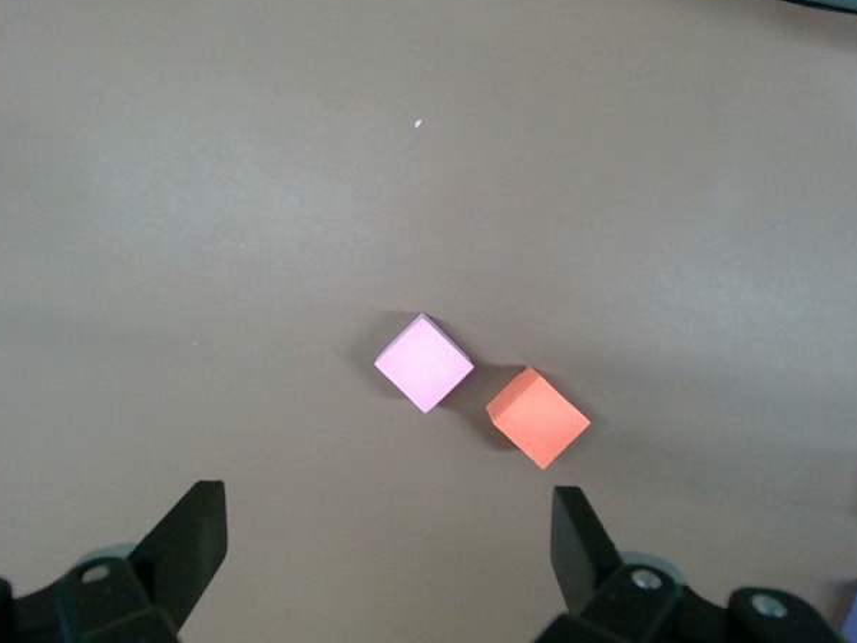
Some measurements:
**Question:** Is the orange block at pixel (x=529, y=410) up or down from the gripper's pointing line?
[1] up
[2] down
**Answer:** 2

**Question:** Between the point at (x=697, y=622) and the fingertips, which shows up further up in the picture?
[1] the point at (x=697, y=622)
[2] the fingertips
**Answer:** 2

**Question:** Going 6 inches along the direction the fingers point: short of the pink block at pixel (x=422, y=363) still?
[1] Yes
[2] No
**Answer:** 1

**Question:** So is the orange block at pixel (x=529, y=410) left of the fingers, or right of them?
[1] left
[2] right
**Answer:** 2

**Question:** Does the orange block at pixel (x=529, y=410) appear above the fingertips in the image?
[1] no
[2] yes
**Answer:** 2

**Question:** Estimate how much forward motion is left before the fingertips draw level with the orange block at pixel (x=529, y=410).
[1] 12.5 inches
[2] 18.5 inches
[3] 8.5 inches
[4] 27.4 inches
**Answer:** 1

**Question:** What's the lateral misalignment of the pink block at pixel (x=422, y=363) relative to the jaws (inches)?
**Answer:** 0.3 inches to the right

